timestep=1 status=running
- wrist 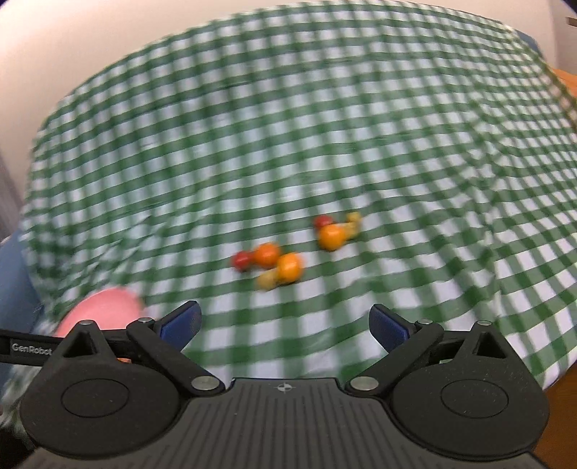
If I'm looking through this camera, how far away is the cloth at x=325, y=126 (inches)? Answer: 22.2 inches
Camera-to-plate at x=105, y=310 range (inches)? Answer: 15.0 inches
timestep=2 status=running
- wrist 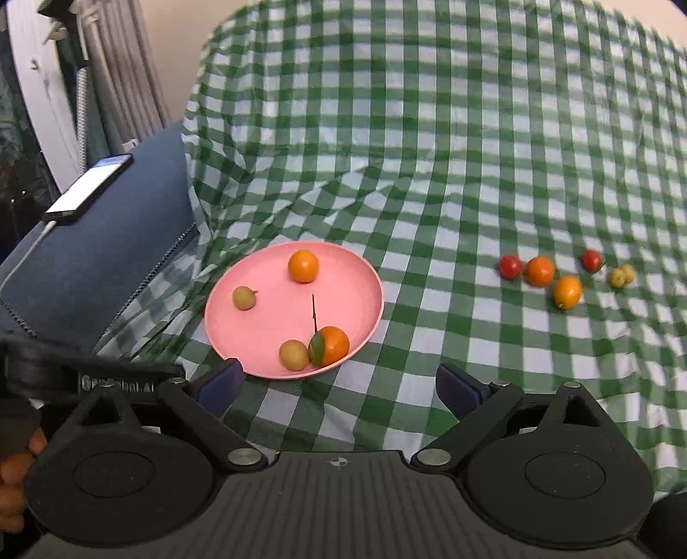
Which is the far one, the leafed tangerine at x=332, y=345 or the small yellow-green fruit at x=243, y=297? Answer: the small yellow-green fruit
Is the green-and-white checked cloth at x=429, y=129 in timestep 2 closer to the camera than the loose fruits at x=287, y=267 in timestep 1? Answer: no
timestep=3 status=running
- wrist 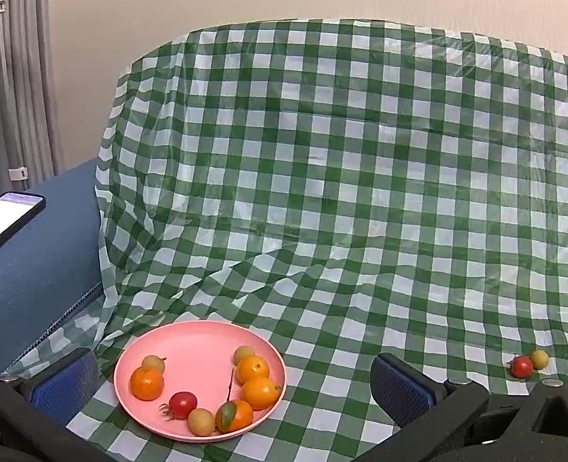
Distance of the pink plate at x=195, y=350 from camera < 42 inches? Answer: yes
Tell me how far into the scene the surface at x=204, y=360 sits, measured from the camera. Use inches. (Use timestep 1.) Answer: 11.7 inches
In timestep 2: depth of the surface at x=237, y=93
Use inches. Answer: 20.7 inches
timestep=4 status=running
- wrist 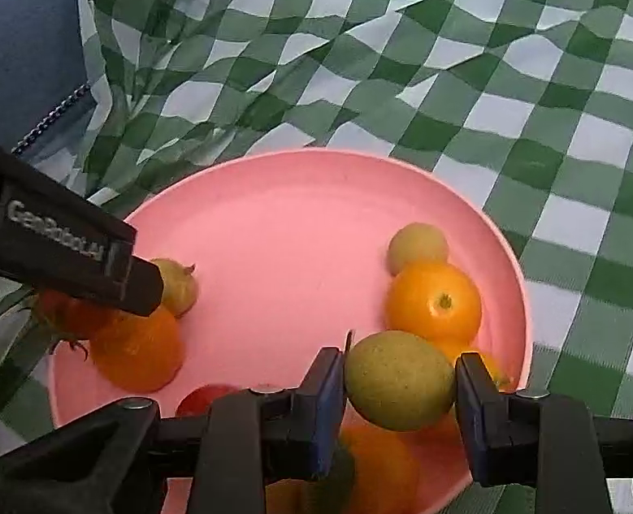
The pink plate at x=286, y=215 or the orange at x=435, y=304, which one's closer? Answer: the orange
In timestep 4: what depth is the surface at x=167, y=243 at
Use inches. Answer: 11.6 inches
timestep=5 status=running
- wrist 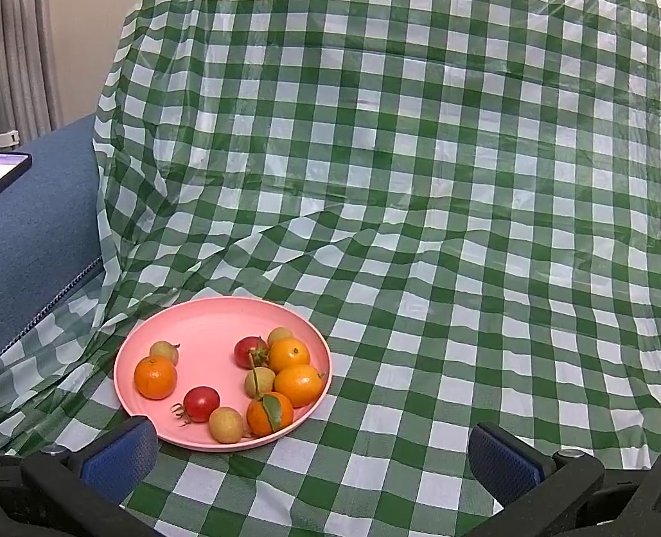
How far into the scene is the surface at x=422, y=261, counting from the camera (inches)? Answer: 24.1 inches
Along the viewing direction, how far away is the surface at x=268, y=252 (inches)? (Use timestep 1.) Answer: 15.8 inches
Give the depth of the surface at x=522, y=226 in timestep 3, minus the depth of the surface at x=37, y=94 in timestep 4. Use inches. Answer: 13.1 inches
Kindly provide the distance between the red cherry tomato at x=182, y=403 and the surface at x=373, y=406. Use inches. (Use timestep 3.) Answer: 8.6 inches
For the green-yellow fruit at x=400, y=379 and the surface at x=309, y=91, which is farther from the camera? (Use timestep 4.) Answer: the surface at x=309, y=91
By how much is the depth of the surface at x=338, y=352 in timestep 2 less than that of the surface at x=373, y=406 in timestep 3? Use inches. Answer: 6.5 inches
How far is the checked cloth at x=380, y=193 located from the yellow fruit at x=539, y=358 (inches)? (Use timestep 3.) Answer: 15.9 inches
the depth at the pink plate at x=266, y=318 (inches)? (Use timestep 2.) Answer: 14.1 inches
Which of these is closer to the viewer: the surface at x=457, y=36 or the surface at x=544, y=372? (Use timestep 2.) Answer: the surface at x=544, y=372
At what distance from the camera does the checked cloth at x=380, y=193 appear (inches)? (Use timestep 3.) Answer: 30.0 inches
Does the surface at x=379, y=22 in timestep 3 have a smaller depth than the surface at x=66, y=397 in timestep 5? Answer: no
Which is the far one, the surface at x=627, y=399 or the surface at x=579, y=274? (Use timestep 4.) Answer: the surface at x=579, y=274
